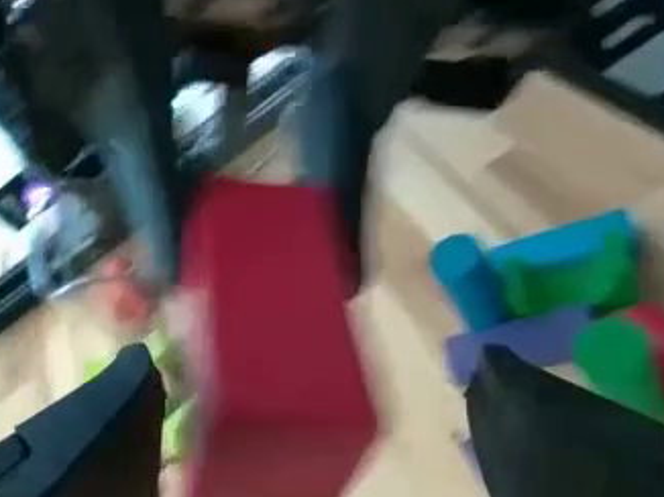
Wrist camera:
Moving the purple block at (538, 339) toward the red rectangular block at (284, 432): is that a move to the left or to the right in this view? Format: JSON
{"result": "left"}
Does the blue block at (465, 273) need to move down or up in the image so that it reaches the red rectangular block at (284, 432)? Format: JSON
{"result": "down"}
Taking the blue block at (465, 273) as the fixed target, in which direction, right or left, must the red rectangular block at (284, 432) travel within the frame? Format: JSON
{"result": "right"}
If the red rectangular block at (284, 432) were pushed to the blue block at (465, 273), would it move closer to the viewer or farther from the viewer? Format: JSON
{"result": "farther"}
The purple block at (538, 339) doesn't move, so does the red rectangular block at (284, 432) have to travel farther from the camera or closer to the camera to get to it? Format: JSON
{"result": "farther"}
